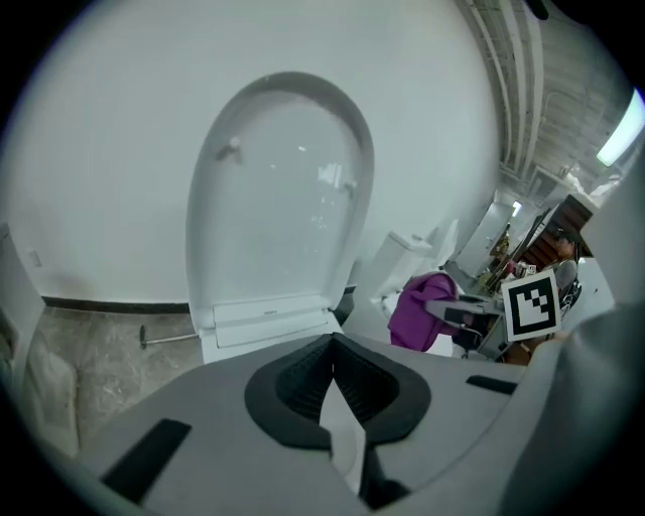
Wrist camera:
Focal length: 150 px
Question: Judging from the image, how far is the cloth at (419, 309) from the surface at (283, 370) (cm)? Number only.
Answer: 23.2

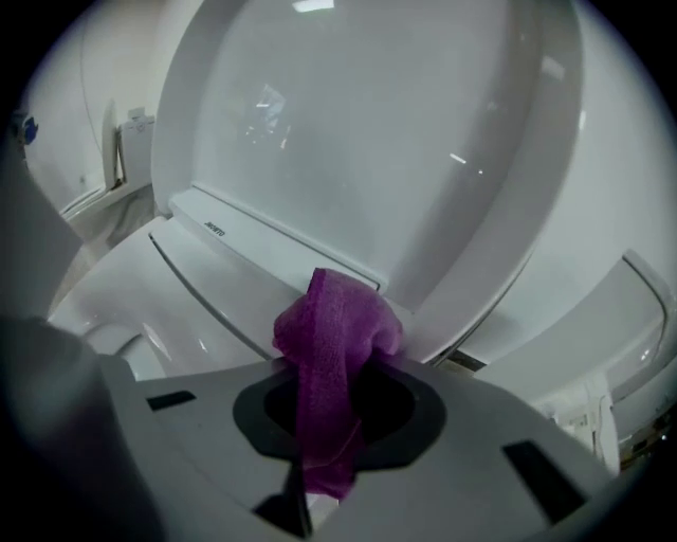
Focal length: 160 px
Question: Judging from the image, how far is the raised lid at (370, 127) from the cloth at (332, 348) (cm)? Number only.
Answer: 14.0

